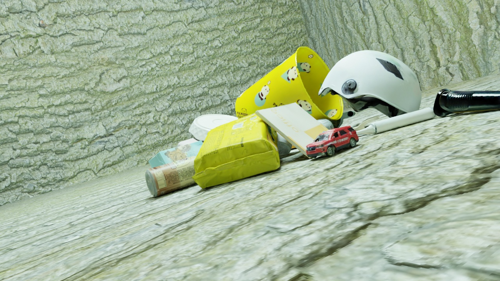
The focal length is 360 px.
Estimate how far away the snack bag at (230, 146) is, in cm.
73.5
